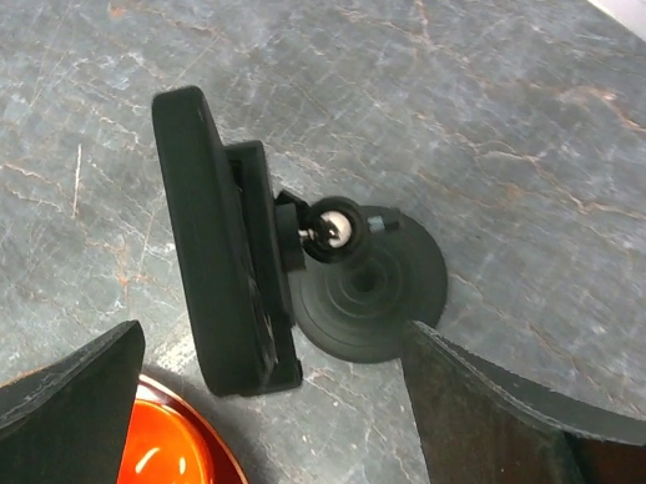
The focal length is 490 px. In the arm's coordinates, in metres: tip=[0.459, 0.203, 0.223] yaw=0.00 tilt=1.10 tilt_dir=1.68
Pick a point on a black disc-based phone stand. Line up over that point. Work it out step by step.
Black disc-based phone stand: pixel (271, 277)
Where the gripper would land: (272, 334)
Error right in the picture ≈ -0.004 m
Error up in the picture ≈ 0.021 m
Picture right, in the arm's axes = (cos(yaw), sin(yaw)) = (cos(0.00), sin(0.00)) = (1.000, 0.000)
Picture up, in the arm's axes = (-sin(yaw), cos(yaw)) = (0.000, 1.000)
Move = error right * picture right + error up * picture up = -0.004 * (1.000, 0.000) + 0.021 * (0.000, 1.000) = (-0.004, 0.021) m
Target = tip + move = (0.459, 0.203) + (-0.004, 0.021) = (0.455, 0.224) m
Length of the move = sqrt((-0.004)^2 + 0.021^2) = 0.021 m
Lined up to begin with (within 0.02 m)? 0.021 >= 0.02, so no
